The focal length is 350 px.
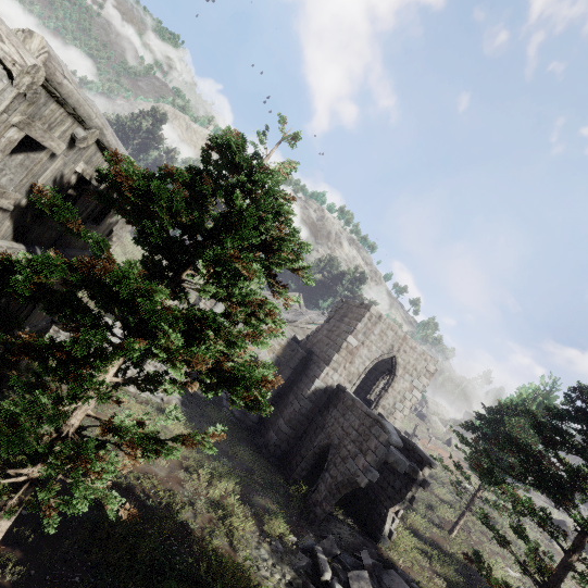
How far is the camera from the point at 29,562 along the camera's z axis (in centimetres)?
763

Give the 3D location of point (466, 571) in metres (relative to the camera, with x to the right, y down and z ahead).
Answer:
(8.29, 13.24, 16.62)

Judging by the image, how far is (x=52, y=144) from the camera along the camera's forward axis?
576 centimetres

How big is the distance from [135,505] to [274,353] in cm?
1108

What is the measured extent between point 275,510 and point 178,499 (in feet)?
13.9

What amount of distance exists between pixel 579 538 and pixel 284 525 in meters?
9.37

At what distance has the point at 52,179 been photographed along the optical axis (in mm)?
6657

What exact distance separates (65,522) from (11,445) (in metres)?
4.60

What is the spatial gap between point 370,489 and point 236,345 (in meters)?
14.8

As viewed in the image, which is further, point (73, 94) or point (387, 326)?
point (387, 326)

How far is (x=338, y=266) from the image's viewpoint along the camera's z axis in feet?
229

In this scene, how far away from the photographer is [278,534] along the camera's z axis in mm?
12375

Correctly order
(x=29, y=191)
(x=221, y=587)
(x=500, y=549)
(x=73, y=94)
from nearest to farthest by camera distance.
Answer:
(x=73, y=94)
(x=29, y=191)
(x=221, y=587)
(x=500, y=549)

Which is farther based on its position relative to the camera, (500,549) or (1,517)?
(500,549)

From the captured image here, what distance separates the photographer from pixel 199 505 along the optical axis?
11615 mm

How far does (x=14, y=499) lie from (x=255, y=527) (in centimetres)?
842

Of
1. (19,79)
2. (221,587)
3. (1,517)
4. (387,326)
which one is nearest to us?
(19,79)

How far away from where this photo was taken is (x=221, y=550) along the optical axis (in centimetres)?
1038

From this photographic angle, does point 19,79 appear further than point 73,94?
No

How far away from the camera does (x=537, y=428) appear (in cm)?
1121

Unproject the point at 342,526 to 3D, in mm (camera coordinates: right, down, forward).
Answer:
(2061, 9637, 14583)

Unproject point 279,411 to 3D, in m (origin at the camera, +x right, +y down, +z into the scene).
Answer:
(-0.76, 6.66, 19.96)

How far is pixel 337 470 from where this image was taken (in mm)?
14655
